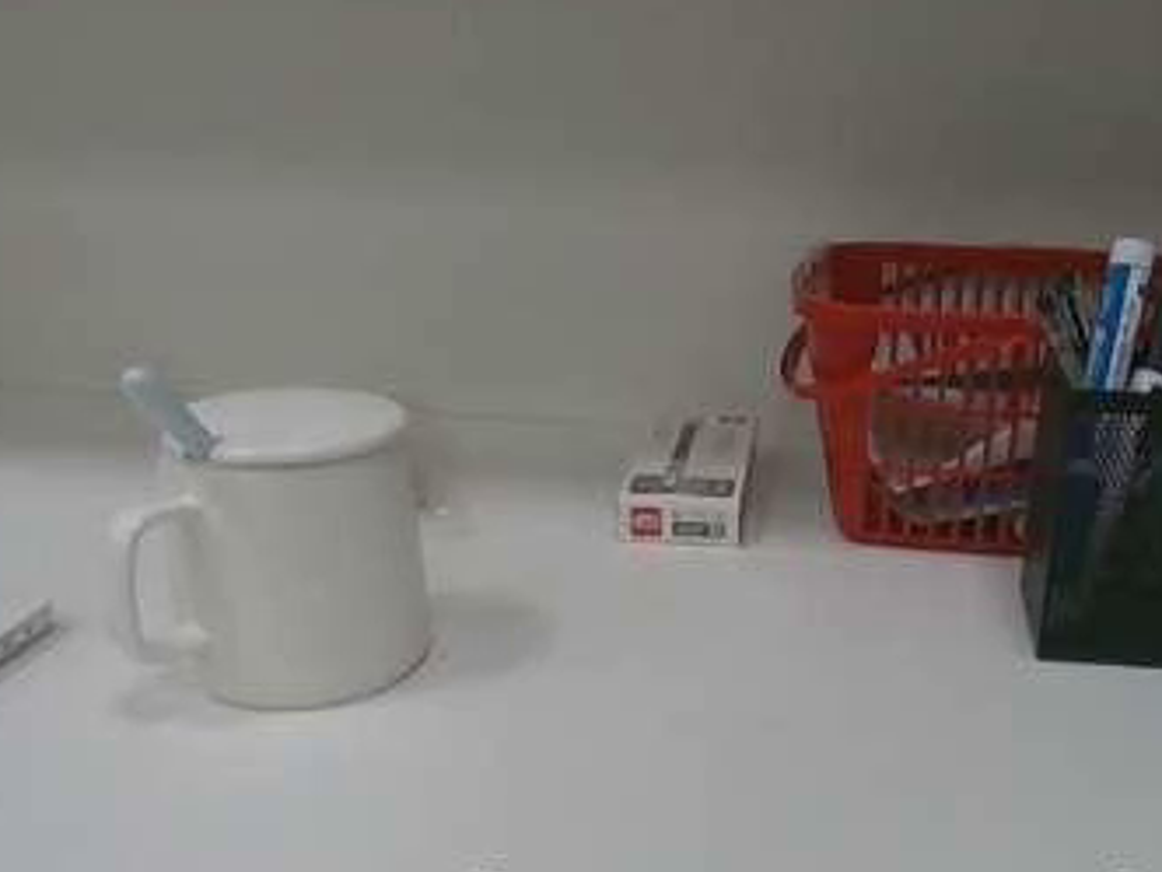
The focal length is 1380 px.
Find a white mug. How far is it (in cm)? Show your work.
Pixel: (288, 548)
Edges: (259, 710), (289, 386)
Size in pixels = √((289 - 259)² + (710 - 386)²) = 325 px
Actual size ≈ 11.9 cm
Distance from the camera = focal length × actual size / size in pixels = 1380 × 11.9 / 325 = 50.5 cm
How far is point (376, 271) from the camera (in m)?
0.806
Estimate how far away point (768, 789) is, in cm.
45.3
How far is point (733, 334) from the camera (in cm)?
79.1
